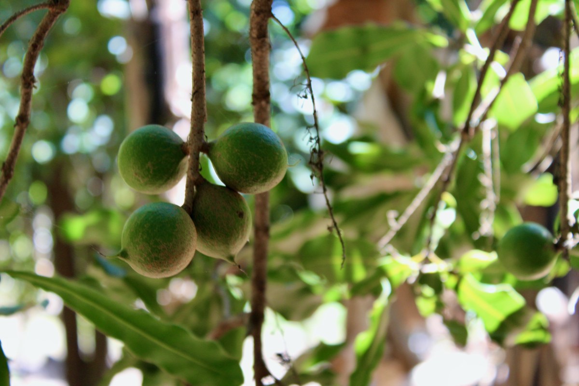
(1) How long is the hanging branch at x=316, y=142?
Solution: 117 mm.
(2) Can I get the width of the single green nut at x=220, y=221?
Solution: 31 mm.
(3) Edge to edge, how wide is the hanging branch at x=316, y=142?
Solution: 3 mm.
